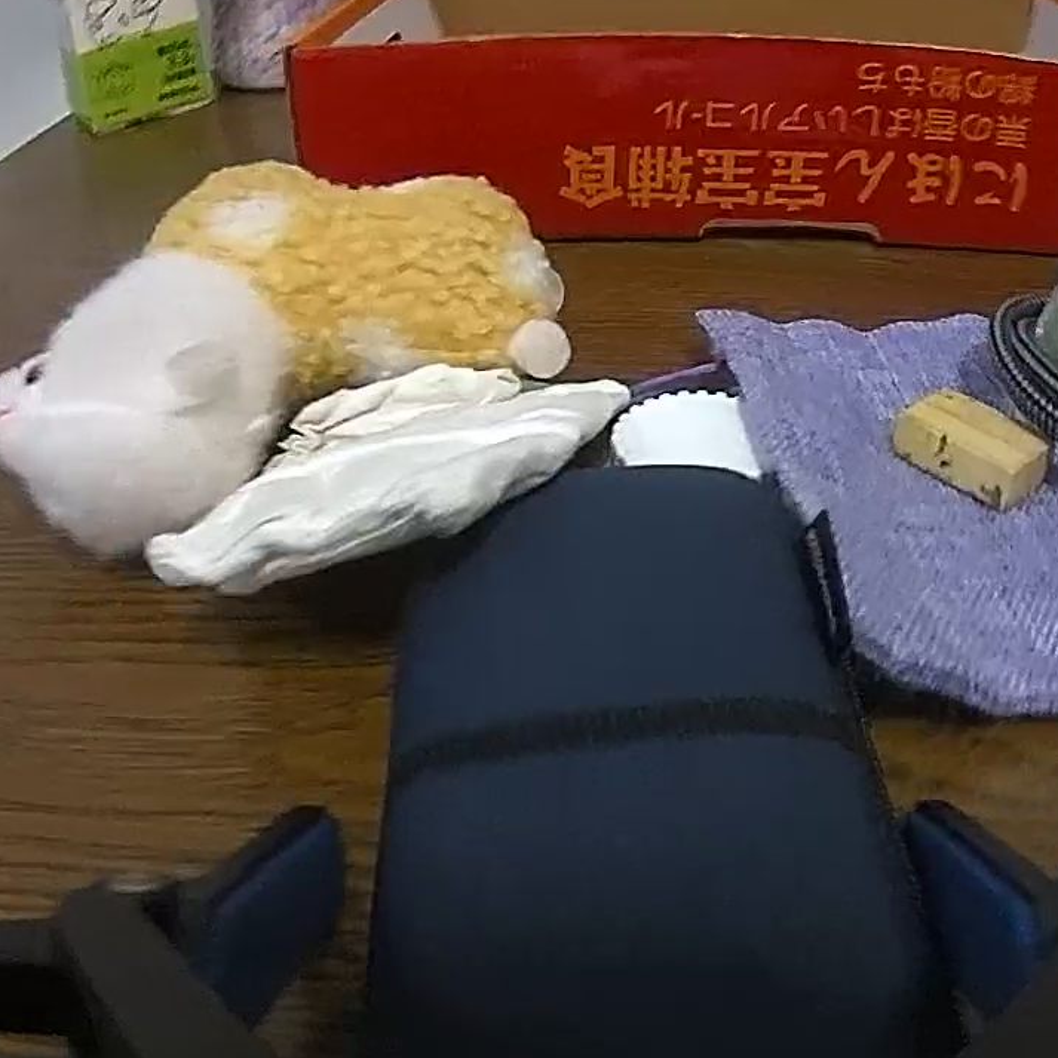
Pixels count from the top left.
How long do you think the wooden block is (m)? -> About 0.035m, I think.
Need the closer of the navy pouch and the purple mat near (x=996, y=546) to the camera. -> The closer one is the navy pouch.
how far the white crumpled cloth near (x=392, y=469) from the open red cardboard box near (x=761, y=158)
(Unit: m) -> Looks like 0.203m.
